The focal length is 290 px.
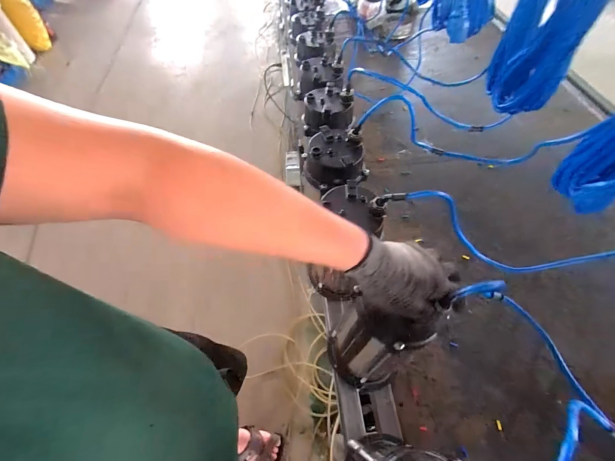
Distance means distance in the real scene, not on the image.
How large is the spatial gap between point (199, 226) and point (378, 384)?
444 mm

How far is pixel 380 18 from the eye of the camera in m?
1.31

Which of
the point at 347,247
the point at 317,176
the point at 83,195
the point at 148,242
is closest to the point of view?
the point at 83,195

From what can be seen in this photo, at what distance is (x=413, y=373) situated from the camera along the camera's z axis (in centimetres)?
57.1

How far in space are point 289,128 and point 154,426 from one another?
6.865ft

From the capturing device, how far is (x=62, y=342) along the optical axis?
207 mm

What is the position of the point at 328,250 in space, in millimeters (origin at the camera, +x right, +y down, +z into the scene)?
(22, 22, 319)

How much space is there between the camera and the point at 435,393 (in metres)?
0.56

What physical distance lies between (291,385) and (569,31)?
1314 mm

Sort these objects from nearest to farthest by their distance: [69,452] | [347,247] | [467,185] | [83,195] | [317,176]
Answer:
[69,452] → [83,195] → [347,247] → [317,176] → [467,185]

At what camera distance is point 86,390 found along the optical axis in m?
0.21

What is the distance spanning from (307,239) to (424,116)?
808 millimetres

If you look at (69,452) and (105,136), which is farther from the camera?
(105,136)

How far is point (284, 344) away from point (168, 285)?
21.06 inches

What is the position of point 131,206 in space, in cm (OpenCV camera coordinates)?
(-15.7, -2.2, 25.6)

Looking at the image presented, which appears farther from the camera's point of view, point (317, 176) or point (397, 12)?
point (397, 12)

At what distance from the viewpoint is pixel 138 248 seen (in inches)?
43.91

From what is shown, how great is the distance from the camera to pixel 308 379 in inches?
48.97

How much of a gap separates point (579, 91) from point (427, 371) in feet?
3.68

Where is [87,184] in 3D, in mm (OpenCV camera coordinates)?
(-175, -37, 228)

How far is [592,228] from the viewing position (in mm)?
762

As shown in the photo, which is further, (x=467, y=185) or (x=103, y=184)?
(x=467, y=185)

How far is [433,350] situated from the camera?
597 millimetres
